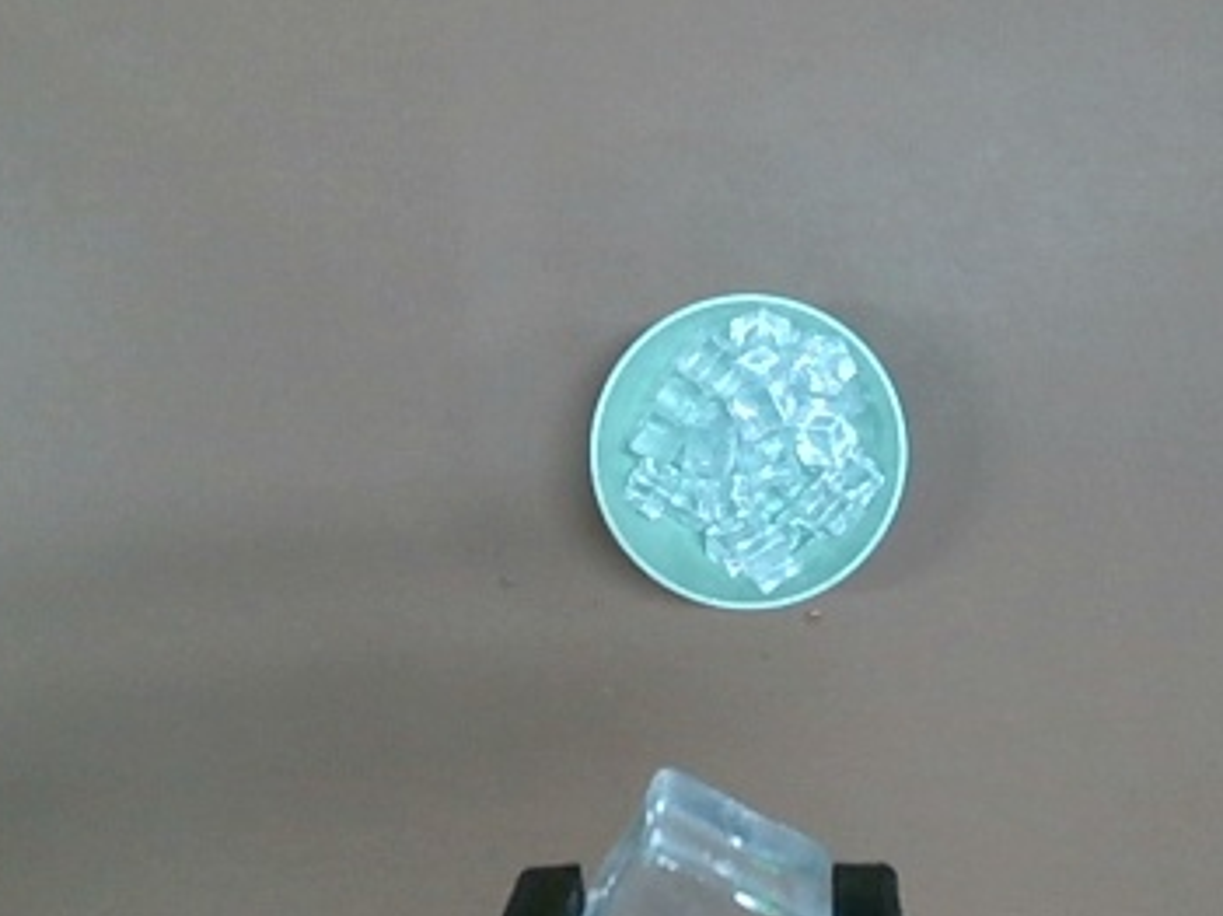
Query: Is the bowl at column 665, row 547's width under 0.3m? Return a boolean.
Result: True
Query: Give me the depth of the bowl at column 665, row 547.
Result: 59.6cm
